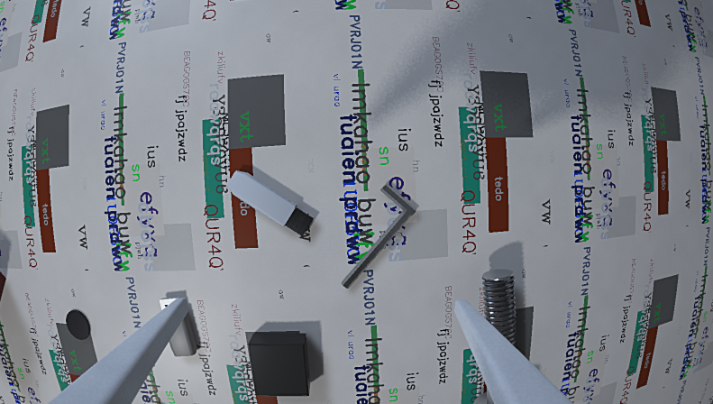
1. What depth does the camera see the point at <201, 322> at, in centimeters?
I'd estimate 22.4 cm.
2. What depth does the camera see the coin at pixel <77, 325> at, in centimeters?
I'd estimate 21.6 cm.
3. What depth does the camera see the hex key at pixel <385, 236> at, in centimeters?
I'd estimate 22.2 cm.
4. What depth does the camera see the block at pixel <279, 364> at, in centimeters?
I'd estimate 21.0 cm.
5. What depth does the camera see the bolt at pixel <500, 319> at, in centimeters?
I'd estimate 20.7 cm.
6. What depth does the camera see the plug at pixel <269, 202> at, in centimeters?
I'd estimate 21.4 cm.
